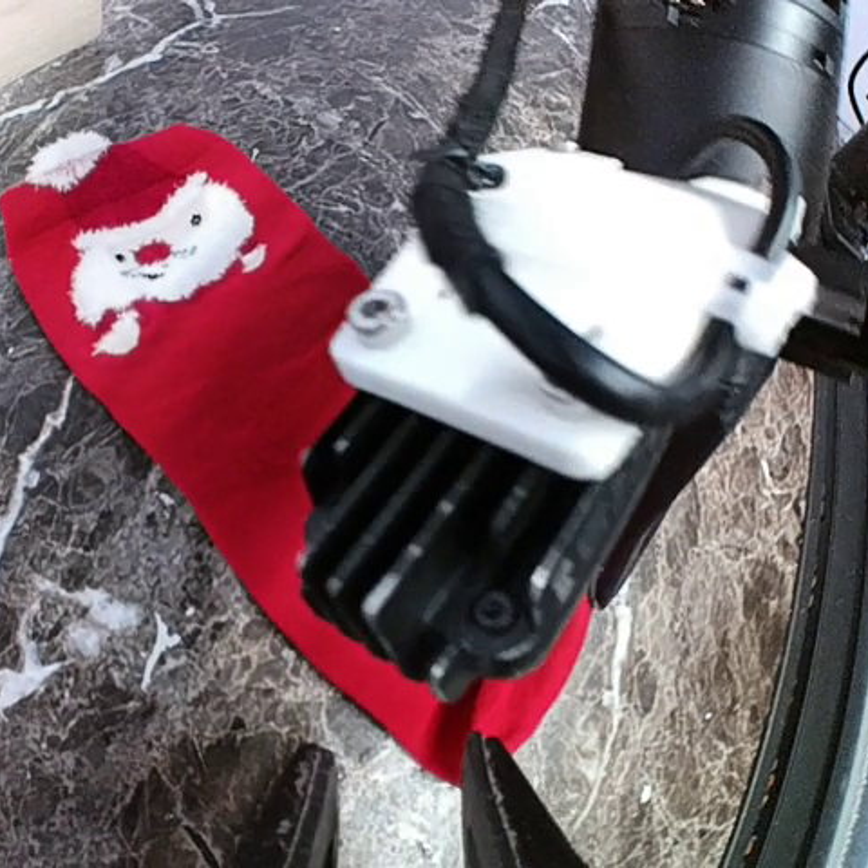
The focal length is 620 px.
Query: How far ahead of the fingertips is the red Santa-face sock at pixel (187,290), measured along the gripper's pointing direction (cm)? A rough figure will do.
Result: Still 11cm.
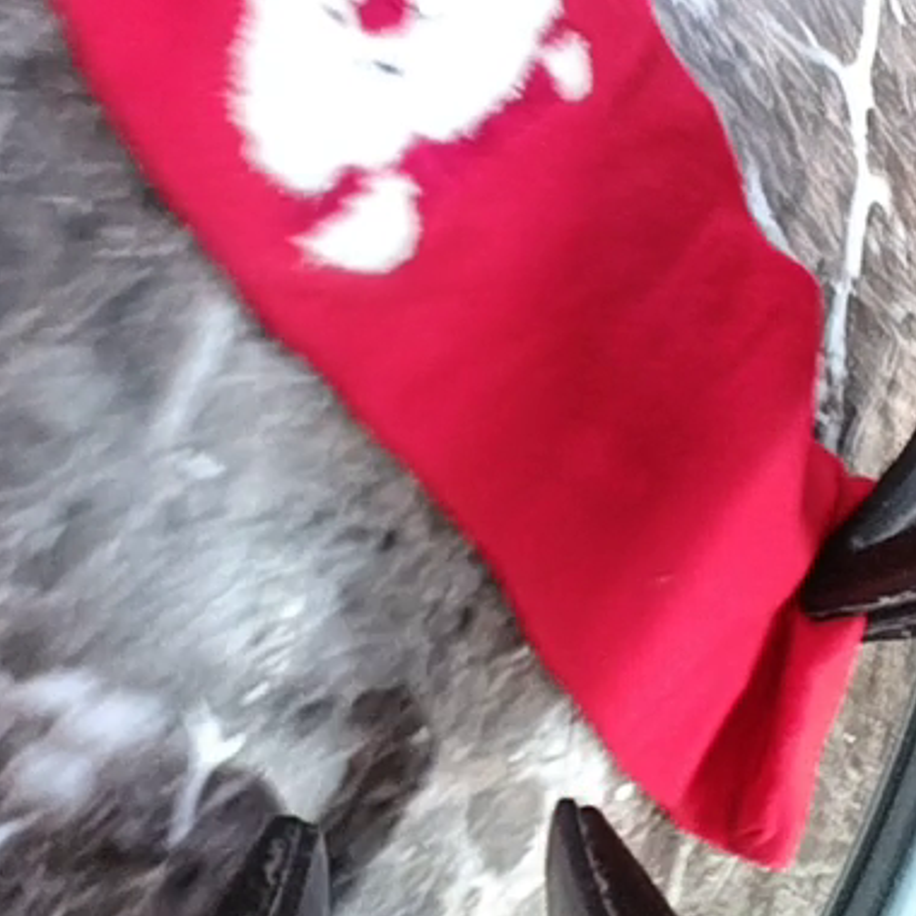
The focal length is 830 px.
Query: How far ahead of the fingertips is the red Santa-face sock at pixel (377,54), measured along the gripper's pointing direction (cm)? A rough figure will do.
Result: Still 5cm.
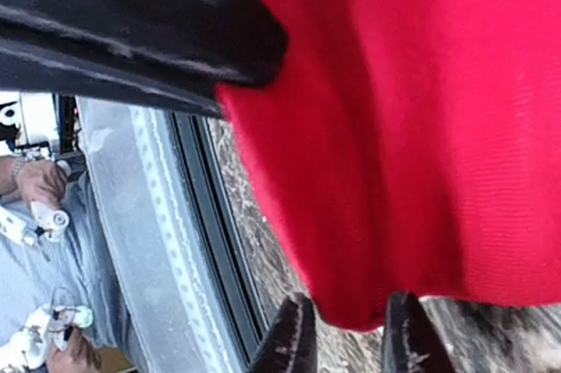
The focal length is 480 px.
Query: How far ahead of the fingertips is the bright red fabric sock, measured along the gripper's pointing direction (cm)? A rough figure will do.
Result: Still 1cm.
